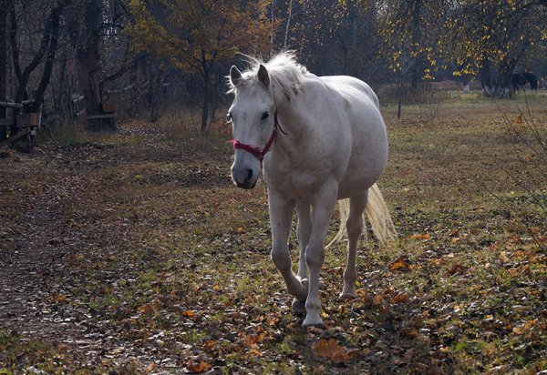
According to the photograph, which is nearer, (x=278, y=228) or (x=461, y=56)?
(x=278, y=228)

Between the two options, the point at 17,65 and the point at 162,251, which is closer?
the point at 162,251

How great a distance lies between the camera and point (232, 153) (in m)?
22.5

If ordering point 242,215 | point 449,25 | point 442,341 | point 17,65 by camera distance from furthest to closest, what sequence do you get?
point 17,65
point 449,25
point 242,215
point 442,341

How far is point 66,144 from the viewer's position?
2295 cm

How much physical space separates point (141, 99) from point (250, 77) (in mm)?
33070

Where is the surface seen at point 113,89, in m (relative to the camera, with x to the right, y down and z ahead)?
(-7.33, -4.49, 35.00)

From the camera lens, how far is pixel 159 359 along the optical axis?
565 cm

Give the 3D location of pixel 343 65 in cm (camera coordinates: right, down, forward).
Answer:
(415, -724, 4541)

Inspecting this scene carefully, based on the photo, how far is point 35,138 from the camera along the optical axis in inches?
885

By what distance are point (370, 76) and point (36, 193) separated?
34.1m

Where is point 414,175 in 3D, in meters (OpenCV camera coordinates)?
(3.02, -0.26, 16.38)

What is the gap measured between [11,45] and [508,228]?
47.6 ft

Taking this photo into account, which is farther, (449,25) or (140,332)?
(449,25)

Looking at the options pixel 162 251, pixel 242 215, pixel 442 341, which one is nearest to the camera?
pixel 442 341

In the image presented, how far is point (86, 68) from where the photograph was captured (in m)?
28.5

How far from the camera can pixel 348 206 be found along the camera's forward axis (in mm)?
7988

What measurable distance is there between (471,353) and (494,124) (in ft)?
85.6

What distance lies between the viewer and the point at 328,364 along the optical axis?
529cm

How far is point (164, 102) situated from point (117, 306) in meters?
34.9

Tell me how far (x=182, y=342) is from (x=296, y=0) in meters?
43.2

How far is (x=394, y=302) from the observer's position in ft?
21.9

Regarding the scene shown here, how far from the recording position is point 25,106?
864 inches
